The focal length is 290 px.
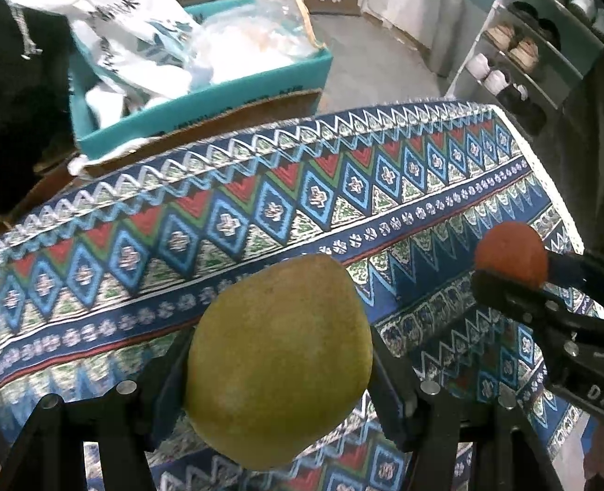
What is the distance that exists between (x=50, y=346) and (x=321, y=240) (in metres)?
0.206

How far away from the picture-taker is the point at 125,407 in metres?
0.057

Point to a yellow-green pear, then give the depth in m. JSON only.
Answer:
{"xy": [278, 361], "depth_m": 0.074}

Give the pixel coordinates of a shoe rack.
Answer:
(525, 58)

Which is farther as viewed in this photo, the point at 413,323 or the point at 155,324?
the point at 413,323

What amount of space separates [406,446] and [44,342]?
0.206 meters

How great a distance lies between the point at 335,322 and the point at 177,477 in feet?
0.479

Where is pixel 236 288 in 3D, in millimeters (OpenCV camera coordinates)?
(-22, 14, 93)

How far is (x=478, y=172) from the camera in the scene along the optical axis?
10.72 inches

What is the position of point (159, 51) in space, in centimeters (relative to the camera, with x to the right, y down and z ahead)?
(-17.6, -25.5, 27.1)

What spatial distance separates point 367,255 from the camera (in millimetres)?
213

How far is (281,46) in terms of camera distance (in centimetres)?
32.4

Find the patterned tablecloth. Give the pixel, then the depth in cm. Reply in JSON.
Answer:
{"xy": [232, 221], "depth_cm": 19.4}

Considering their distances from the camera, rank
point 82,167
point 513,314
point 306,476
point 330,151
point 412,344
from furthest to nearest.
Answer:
point 82,167 → point 330,151 → point 412,344 → point 306,476 → point 513,314

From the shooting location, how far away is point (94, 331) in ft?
0.459

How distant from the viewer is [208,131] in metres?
0.315

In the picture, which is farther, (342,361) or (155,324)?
(155,324)

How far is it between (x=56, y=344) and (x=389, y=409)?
0.626 ft

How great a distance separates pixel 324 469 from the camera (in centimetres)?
14.3

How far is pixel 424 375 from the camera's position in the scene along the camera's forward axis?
183mm

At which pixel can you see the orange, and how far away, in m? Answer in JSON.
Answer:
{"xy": [511, 254], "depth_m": 0.114}
